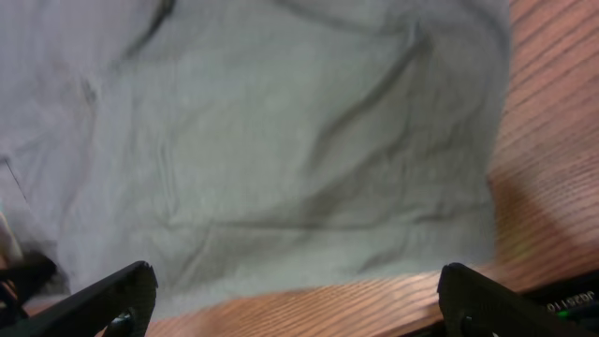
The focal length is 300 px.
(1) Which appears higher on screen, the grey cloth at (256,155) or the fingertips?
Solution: The grey cloth at (256,155).
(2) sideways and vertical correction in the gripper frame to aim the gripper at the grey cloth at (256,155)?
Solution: 0.034 meters to the left / 0.024 meters down.
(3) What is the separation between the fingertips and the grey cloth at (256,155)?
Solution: About 0.165 meters.
